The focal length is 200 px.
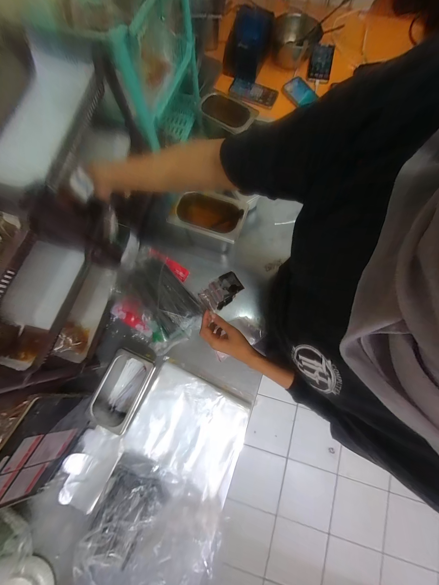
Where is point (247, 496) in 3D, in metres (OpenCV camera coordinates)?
(0.185, 1.350, 1.334)

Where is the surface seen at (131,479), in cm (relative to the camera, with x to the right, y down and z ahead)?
(-20.2, 42.7, 46.2)

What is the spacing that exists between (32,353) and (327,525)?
6.163 feet

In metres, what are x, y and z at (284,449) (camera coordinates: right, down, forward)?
(0.425, 1.026, 1.323)

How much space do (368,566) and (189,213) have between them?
2.14 m

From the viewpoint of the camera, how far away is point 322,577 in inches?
48.37

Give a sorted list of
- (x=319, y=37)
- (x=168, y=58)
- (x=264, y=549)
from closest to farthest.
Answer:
1. (x=168, y=58)
2. (x=319, y=37)
3. (x=264, y=549)

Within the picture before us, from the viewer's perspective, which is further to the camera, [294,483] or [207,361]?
[294,483]

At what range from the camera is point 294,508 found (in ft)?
4.22

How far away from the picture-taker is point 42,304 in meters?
0.44

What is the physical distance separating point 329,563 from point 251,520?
49.2cm

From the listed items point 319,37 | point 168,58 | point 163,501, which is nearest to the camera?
point 163,501

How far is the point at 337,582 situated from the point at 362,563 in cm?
25.3

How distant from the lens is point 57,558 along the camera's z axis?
1.549ft

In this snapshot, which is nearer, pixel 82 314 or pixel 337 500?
pixel 82 314

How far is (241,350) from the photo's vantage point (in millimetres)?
426

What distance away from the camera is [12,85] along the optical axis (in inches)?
15.99

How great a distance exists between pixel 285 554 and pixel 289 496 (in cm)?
29.7

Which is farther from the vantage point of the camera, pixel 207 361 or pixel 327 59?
pixel 327 59

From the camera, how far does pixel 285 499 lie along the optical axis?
1.31m

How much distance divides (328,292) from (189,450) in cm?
49.4

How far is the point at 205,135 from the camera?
0.73m

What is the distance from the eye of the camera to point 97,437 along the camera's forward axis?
517 mm
